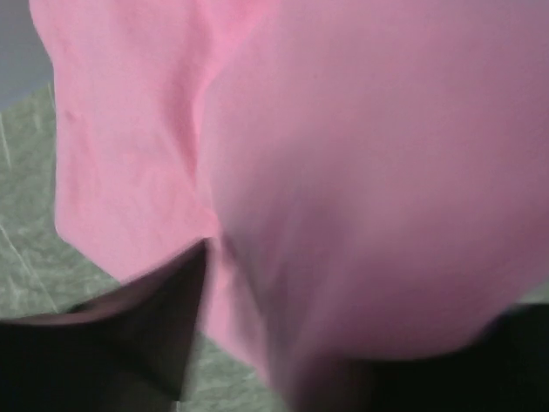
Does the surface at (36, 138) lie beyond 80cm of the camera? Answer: no
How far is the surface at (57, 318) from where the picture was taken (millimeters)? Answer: Its depth is about 65mm.
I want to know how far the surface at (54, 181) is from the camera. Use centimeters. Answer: Approximately 37.1cm.
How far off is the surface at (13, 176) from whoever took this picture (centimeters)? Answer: That's 38.7cm.
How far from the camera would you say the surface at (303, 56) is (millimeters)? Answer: Roughly 143mm from the viewpoint.
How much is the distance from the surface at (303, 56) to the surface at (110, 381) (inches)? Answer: roughly 5.1in
